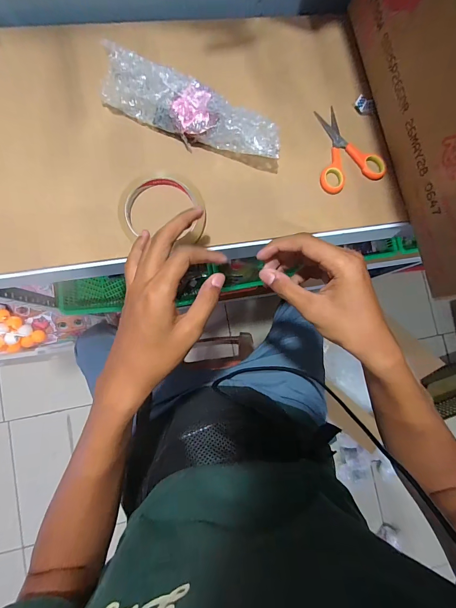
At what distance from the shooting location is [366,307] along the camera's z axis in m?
0.252

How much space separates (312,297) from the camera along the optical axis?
0.873ft

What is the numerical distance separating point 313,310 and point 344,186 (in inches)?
7.78

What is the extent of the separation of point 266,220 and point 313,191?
0.230ft

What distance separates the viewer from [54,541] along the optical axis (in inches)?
11.41

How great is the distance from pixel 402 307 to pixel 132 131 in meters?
1.274

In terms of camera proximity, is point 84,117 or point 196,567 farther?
point 84,117

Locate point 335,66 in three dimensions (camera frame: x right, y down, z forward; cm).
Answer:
(13.8, -30.6, 38.3)

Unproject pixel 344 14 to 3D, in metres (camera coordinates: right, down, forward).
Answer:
(0.153, -0.382, 0.392)

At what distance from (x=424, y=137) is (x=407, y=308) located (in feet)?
3.592

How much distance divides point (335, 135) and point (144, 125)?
0.776 ft

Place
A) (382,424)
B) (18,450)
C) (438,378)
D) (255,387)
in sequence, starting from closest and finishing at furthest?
1. (382,424)
2. (255,387)
3. (18,450)
4. (438,378)

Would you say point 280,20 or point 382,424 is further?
point 280,20

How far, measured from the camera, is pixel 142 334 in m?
0.238

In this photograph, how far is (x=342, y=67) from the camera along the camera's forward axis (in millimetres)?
383

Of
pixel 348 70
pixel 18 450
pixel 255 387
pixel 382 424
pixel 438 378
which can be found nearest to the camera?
pixel 382 424

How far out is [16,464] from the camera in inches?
39.53

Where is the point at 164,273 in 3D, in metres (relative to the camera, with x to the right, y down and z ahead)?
(-0.052, -0.025, 0.242)

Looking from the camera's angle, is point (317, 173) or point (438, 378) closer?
point (317, 173)

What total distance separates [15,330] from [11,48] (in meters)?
0.794

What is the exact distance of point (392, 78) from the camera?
1.135 feet

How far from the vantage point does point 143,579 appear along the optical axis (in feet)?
0.752

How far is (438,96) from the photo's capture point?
298 millimetres
